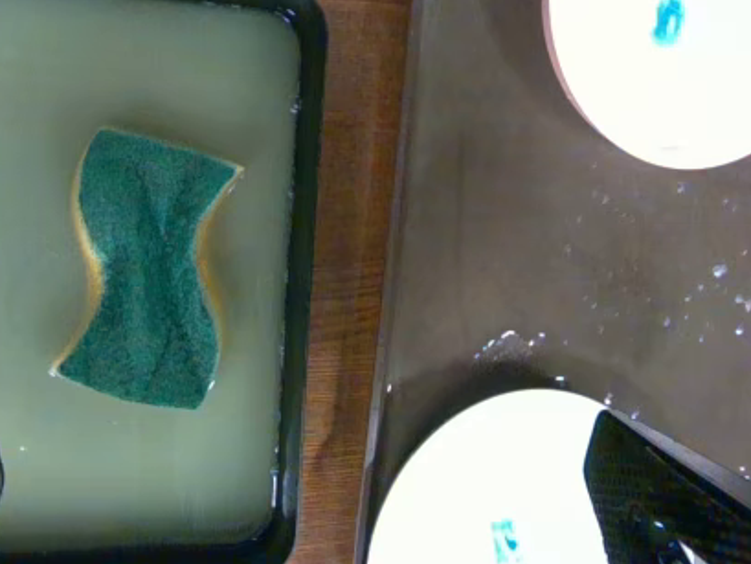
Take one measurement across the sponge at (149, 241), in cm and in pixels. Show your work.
Physical span ≈ 11.6 cm
Edges: (130, 400), (161, 143)
Span in pixels = √((161 − 130)² + (400 − 143)²) = 259 px
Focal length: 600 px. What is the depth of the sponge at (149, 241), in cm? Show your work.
Depth = focal length × physical span / span in pixels = 600 × 11.6 / 259 = 26.9 cm
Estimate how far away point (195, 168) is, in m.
0.273
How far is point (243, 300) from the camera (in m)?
0.296
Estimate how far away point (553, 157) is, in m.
0.335
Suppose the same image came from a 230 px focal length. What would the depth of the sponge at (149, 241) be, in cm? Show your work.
Depth = focal length × physical span / span in pixels = 230 × 11.6 / 259 = 10.3 cm
